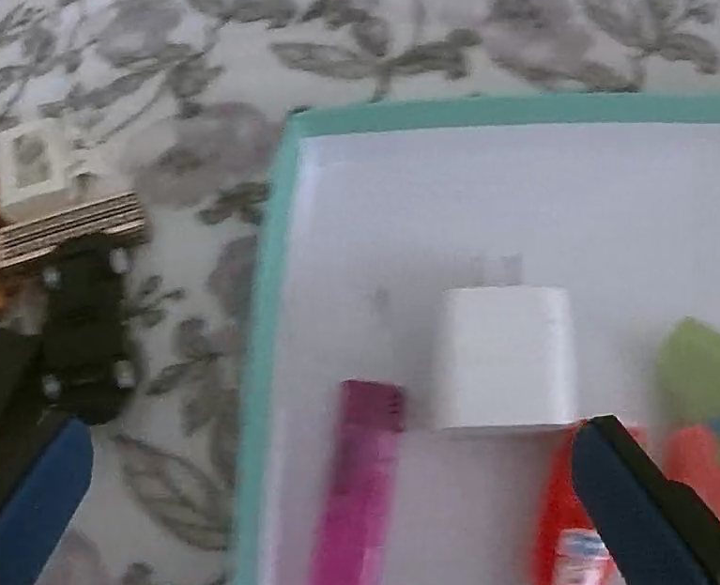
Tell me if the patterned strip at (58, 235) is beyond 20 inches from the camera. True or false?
false
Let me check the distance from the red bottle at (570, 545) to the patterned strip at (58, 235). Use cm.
21.6 centimeters
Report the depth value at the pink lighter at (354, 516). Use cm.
16.7 centimeters
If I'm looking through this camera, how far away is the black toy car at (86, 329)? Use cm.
19.4 centimeters
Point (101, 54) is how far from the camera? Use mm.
288 millimeters
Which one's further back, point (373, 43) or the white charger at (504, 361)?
point (373, 43)
